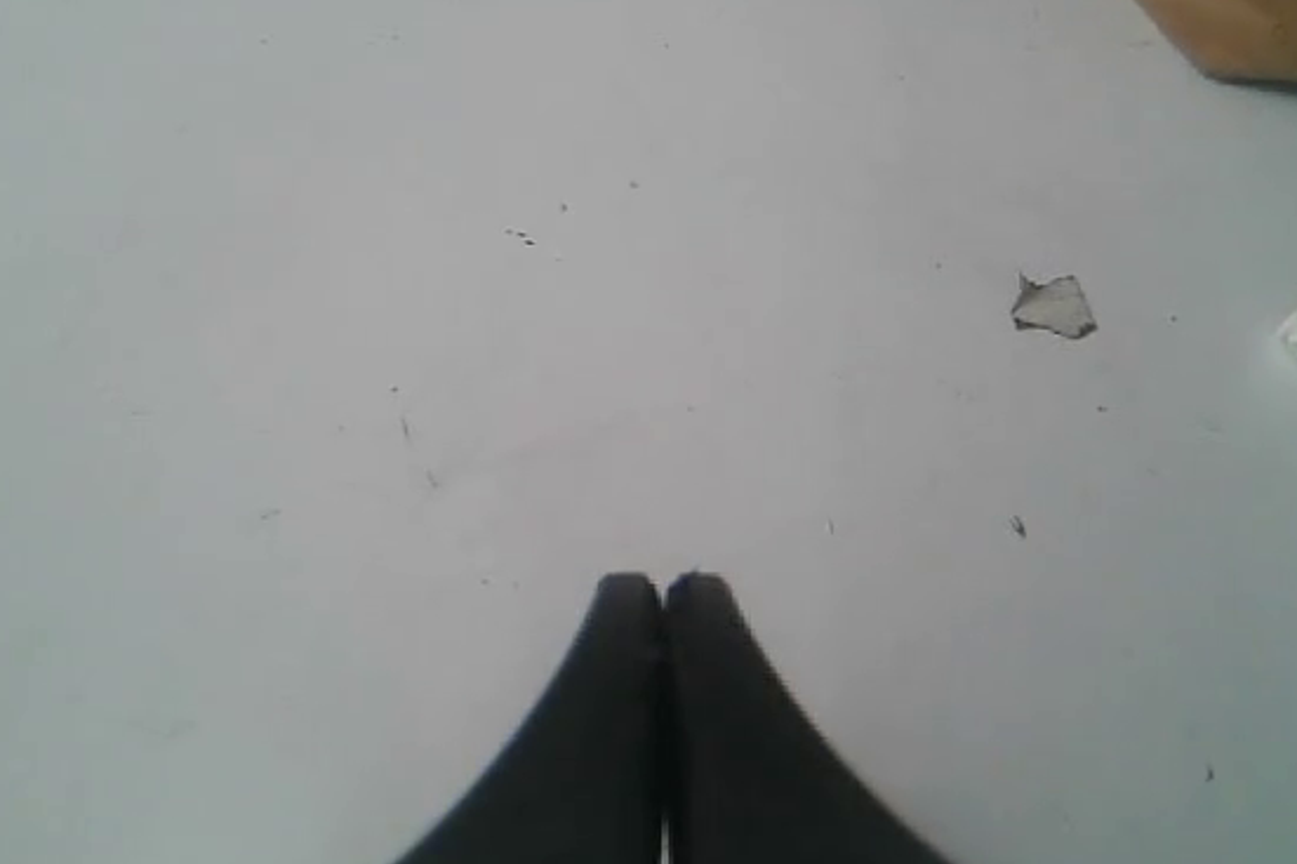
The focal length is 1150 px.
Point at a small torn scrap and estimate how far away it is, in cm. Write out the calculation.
Position in the image: (1055, 307)
Edges: (1013, 307), (1088, 307)
Size in the image = 1088 - 1013 = 75 px
Real size: about 1.9 cm
Depth = focal length * real size / size in the image = 1150 * 1.9 / 75 = 29.1 cm
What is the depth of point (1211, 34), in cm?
35.6
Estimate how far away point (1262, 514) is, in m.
0.257
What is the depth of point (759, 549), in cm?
25.0
